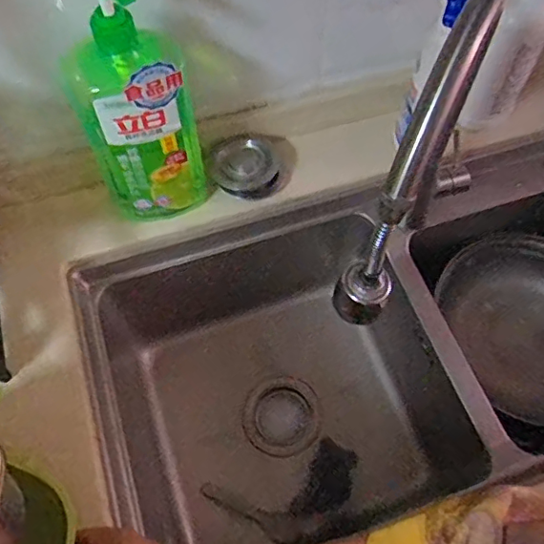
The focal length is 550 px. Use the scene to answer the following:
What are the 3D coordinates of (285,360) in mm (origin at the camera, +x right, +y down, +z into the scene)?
(21, 130, 811)

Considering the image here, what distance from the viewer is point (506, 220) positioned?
831mm

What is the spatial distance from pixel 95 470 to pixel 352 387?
1.246 ft

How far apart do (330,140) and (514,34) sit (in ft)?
0.809

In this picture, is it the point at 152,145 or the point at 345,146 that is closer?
the point at 152,145

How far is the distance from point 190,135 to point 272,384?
0.389m

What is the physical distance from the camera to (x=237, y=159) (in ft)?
2.159

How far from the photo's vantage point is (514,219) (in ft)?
2.706

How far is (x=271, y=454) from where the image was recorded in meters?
0.753

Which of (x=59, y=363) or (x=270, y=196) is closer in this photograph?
(x=59, y=363)

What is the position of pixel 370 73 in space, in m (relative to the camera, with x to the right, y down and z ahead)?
(0.123, -0.248, 0.668)

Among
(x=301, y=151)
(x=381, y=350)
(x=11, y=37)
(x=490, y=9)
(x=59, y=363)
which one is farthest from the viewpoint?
(x=381, y=350)

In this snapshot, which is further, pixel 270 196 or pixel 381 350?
pixel 381 350

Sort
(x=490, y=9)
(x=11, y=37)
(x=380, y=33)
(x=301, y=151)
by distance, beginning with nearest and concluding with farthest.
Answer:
(x=490, y=9), (x=11, y=37), (x=380, y=33), (x=301, y=151)

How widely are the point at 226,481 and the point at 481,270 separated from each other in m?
0.497

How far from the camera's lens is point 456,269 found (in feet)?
2.859

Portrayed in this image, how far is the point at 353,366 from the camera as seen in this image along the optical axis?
801 mm

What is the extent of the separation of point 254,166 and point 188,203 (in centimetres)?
9.5

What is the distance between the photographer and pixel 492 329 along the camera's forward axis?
2.812ft

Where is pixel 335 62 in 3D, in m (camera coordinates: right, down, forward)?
(0.077, -0.256, 0.655)

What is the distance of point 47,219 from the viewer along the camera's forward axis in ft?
2.155

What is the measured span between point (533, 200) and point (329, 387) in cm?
40.9

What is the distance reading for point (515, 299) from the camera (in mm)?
837
